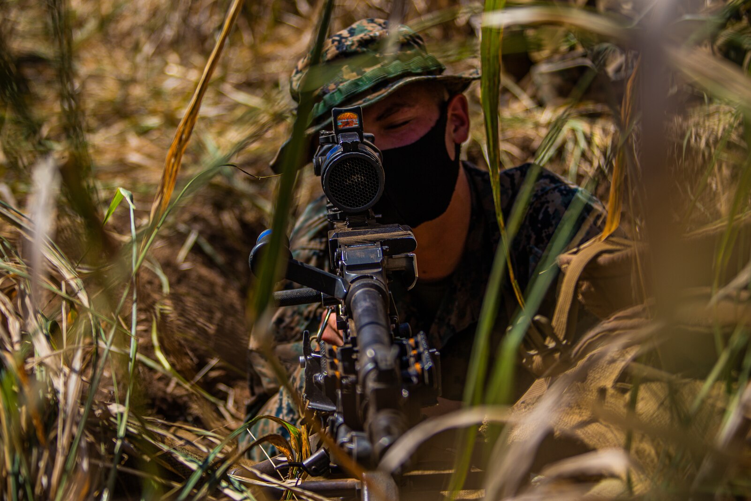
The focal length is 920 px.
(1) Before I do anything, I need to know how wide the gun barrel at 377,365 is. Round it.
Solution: 0.03 metres
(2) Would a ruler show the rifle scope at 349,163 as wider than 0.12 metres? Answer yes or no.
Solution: no
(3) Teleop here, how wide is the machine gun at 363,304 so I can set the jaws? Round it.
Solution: 0.12 metres
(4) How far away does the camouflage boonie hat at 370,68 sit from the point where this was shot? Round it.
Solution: 1.18 metres
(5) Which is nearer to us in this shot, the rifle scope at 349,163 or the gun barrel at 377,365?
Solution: the gun barrel
